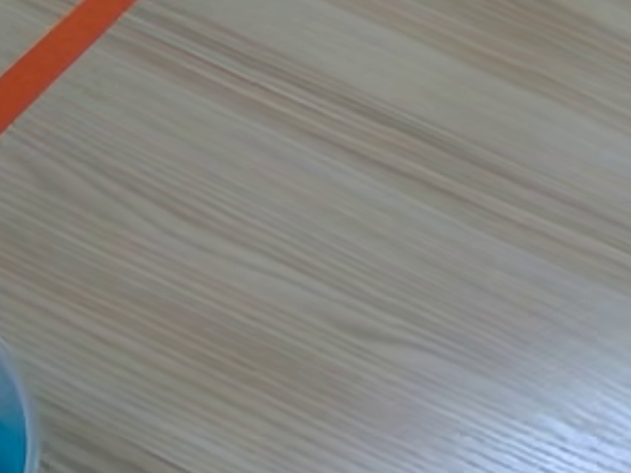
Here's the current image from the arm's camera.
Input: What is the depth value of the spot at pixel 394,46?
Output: 16.9 inches
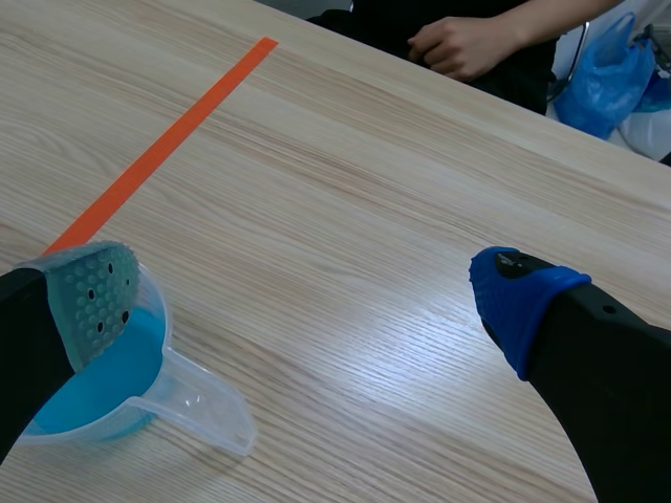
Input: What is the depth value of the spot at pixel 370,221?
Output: 14.6 inches
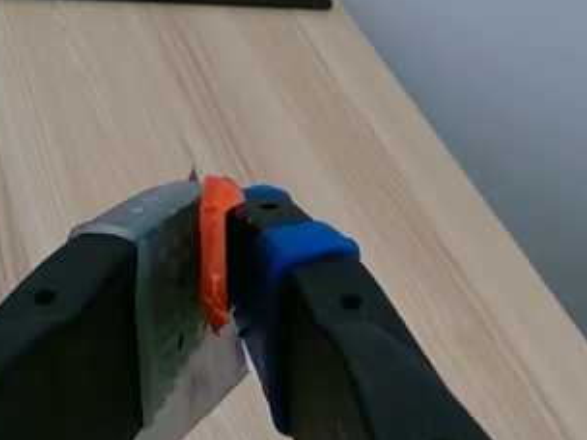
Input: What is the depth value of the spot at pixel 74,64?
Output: 23.3 inches
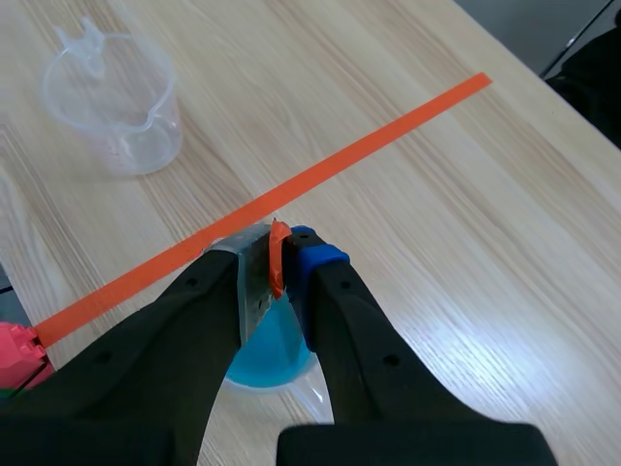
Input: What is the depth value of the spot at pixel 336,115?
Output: 16.1 inches
